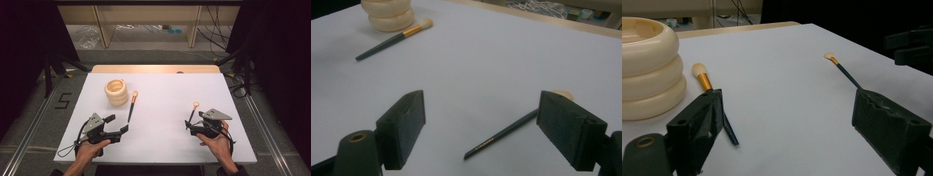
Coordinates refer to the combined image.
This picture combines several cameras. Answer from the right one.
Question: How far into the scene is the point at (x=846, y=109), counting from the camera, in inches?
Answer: 11.8 in.

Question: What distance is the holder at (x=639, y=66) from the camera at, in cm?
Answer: 16.9 cm.

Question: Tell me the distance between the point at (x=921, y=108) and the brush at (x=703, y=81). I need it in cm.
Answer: 40.8 cm.

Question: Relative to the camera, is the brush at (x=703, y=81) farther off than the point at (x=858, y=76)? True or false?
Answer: False.

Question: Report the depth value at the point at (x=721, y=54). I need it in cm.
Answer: 37.7 cm.

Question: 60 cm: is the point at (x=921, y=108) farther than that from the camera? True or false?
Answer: False.

